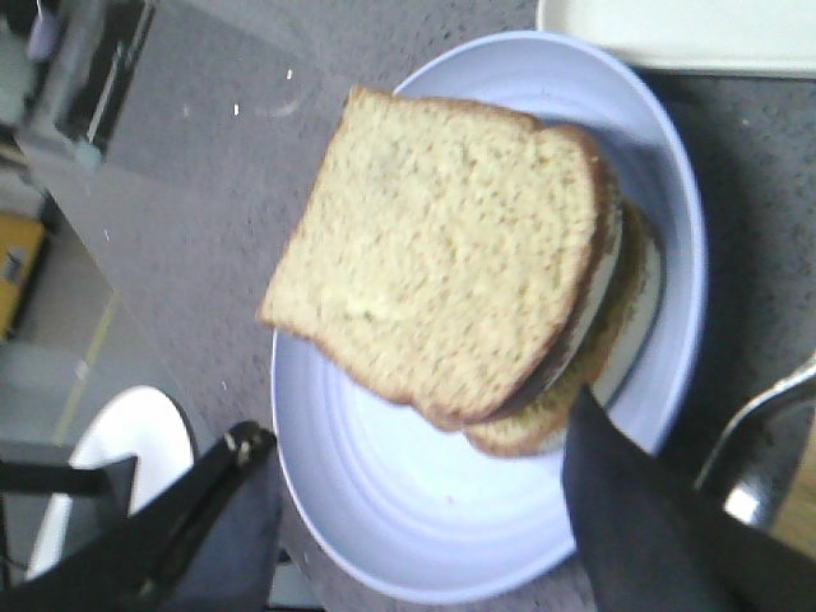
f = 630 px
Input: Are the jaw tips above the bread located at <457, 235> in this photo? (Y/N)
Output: N
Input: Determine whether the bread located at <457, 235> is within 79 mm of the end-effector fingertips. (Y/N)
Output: N
